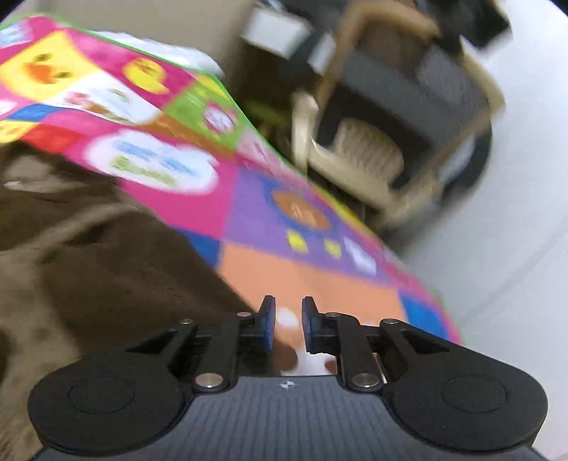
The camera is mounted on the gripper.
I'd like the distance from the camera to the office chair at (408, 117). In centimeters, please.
58.8 cm
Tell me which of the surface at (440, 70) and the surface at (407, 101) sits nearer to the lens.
The surface at (440, 70)
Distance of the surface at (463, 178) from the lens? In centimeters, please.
61.2 cm
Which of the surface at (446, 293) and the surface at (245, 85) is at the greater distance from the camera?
The surface at (245, 85)
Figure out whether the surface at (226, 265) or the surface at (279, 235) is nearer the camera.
The surface at (226, 265)
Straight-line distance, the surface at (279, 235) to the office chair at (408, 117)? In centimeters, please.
56.5 cm
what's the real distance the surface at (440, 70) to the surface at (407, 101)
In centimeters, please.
13.2 cm
